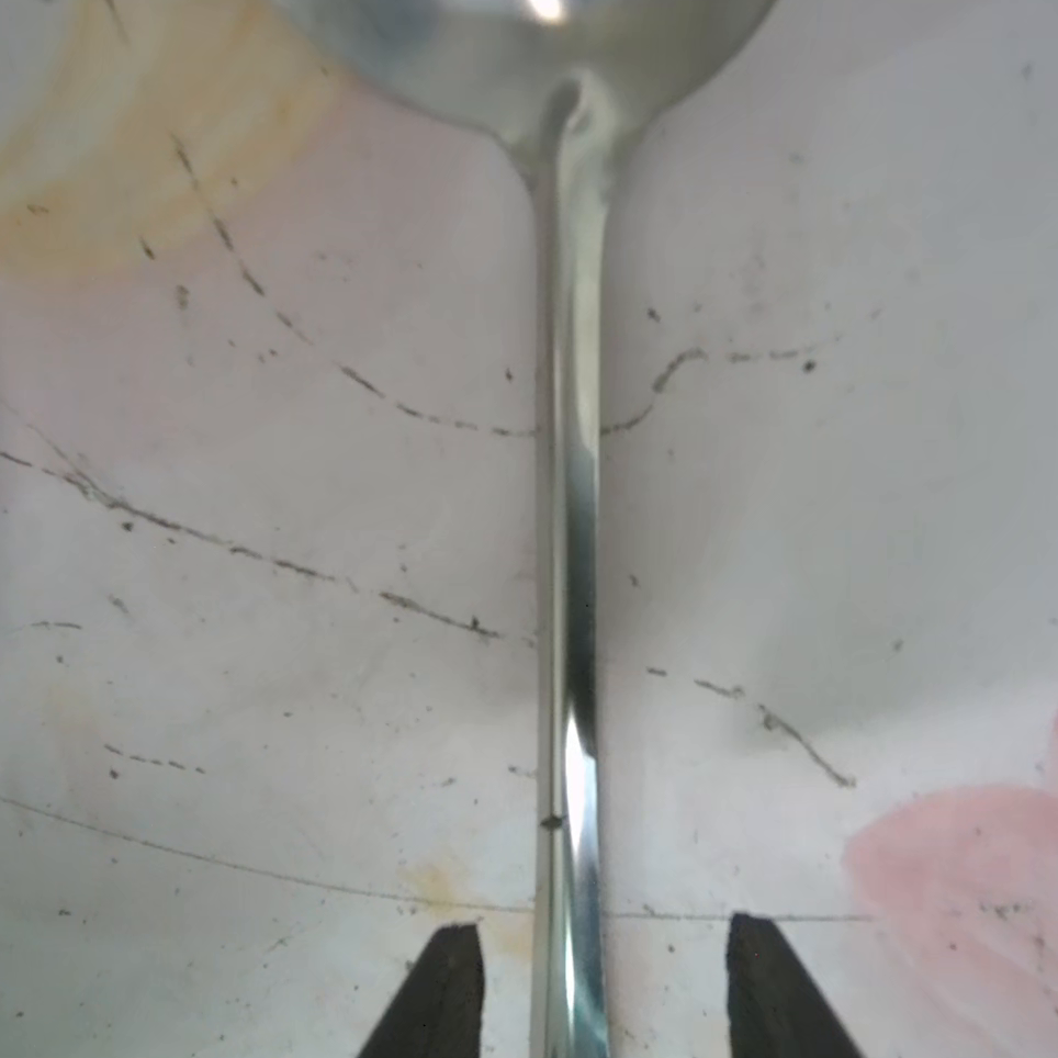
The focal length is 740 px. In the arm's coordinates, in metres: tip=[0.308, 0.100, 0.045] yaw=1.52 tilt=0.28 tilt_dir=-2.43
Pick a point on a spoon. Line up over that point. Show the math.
Spoon: pixel (543, 19)
Where the gripper would land: (636, 811)
Error right in the picture ≈ -0.012 m
Error up in the picture ≈ 0.108 m
Picture right, in the arm's axes = (cos(yaw), sin(yaw)) = (cos(1.52), sin(1.52)) = (0.051, 0.999)
Picture up, in the arm's axes = (-sin(yaw), cos(yaw)) = (-0.999, 0.051)
Move = error right × picture right + error up × picture up = -0.012 × (0.051, 0.999) + 0.108 × (-0.999, 0.051) = (-0.109, -0.006) m
Target = tip + move = (0.308, 0.100) + (-0.109, -0.006) = (0.199, 0.094) m
Distance to move = √((-0.109)² + (-0.006)²) = 0.109 m
Lined up already (within 0.02 m)? 0.109 ≥ 0.02, so no
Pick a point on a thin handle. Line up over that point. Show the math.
Thin handle: pixel (580, 152)
Where the gripper would land: (636, 811)
Error right in the picture ≈ -0.008 m
Error up in the picture ≈ 0.094 m
Picture right, in the arm's axes = (cos(yaw), sin(yaw)) = (cos(1.52), sin(1.52)) = (0.051, 0.999)
Picture up, in the arm's axes = (-sin(yaw), cos(yaw)) = (-0.999, 0.051)
Move = error right × picture right + error up × picture up = -0.008 × (0.051, 0.999) + 0.094 × (-0.999, 0.051) = (-0.094, -0.003) m
Target = tip + move = (0.308, 0.100) + (-0.094, -0.003) = (0.214, 0.097) m
Distance to move = √((-0.094)² + (-0.003)²) = 0.094 m
Lined up already (within 0.02 m)? 0.094 ≥ 0.02, so no
